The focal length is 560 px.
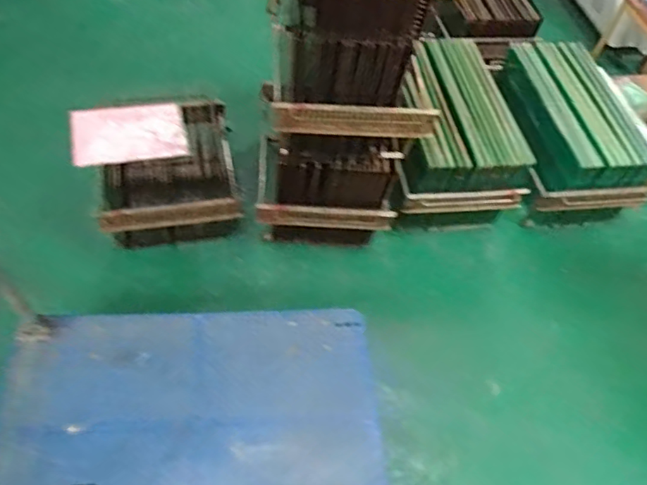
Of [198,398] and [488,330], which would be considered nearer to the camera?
[198,398]

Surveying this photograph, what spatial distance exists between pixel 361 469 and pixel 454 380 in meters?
0.593

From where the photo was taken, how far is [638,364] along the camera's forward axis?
6.024ft

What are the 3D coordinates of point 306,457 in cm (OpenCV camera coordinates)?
(-4.0, 49.2, 127.7)

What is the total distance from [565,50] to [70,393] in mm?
2015

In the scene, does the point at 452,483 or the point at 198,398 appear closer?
the point at 198,398

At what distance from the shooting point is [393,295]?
6.075 feet

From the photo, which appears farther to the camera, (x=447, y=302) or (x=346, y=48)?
(x=447, y=302)

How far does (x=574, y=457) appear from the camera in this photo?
163.7cm

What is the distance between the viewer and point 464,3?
7.242 ft

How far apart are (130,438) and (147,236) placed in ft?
2.062

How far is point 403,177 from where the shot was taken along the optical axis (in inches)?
65.92

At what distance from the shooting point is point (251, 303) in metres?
1.840

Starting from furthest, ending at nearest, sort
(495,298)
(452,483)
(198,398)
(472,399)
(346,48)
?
(495,298) > (472,399) > (452,483) > (198,398) > (346,48)

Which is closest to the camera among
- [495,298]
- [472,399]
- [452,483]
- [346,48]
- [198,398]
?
[346,48]

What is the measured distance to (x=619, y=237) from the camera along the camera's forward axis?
2086 millimetres

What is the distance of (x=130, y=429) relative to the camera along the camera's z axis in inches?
51.45

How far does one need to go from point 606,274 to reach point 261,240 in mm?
1228

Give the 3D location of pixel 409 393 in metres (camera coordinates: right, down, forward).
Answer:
(0.258, 0.455, 1.675)

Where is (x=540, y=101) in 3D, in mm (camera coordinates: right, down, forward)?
(780, -509, 2005)

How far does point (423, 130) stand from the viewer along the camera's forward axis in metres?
1.514

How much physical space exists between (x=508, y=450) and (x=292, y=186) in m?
1.003

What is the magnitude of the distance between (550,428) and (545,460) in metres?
0.106
